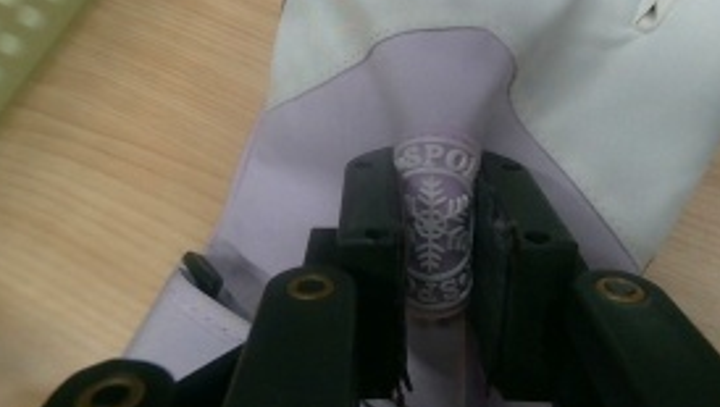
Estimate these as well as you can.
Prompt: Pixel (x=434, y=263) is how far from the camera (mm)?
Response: ~95 mm

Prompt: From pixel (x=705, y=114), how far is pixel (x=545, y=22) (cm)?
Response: ~4.6 cm

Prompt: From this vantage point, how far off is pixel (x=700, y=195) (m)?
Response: ~0.196 m

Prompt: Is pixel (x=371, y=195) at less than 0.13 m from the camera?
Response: yes

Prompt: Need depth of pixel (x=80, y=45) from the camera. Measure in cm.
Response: ~26.4 cm

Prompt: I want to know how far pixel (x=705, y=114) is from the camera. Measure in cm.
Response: ~13.3 cm

